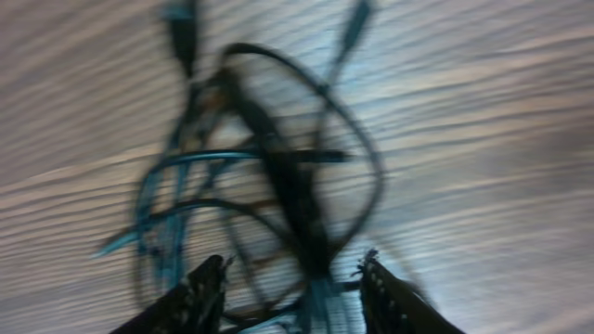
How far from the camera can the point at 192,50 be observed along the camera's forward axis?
174mm

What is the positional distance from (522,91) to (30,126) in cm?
29.4

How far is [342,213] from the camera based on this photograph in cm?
18.3

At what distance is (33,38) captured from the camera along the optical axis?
17.8 centimetres

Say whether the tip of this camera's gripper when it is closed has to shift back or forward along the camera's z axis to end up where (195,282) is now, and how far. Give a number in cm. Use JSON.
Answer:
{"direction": "back", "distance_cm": 2.1}

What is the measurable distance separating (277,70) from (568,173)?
17.8 centimetres

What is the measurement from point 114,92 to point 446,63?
19.5 cm

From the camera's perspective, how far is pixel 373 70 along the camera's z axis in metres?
0.171

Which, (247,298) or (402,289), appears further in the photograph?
(247,298)

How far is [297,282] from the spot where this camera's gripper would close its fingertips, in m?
0.103

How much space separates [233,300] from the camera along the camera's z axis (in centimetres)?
19.5

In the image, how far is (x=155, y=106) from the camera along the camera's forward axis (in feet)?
0.590

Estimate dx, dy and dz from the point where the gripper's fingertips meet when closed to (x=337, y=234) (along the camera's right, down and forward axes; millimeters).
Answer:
(25, 7, 90)

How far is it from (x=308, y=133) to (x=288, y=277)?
0.301 ft

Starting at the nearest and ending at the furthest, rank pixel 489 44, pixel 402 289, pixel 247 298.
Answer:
pixel 402 289, pixel 489 44, pixel 247 298

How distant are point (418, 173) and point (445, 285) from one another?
7.3cm

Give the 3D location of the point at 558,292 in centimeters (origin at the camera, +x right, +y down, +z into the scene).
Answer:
(16.0, 7.7, 18.3)

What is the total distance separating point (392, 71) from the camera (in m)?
0.170

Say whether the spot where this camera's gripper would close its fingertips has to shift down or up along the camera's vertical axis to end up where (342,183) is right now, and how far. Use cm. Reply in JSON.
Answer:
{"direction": "up", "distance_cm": 2.4}

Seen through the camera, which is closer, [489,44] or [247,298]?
[489,44]

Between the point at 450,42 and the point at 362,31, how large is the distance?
0.049 m

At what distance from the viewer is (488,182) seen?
17.6cm

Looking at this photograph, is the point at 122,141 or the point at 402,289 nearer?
the point at 402,289

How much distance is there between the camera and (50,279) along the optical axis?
0.657 feet

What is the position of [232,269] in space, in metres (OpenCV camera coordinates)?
(-0.042, 0.065, 0.192)

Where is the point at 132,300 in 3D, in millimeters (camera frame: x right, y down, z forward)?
(-110, 88, 199)

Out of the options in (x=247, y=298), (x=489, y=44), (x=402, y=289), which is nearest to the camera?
(x=402, y=289)
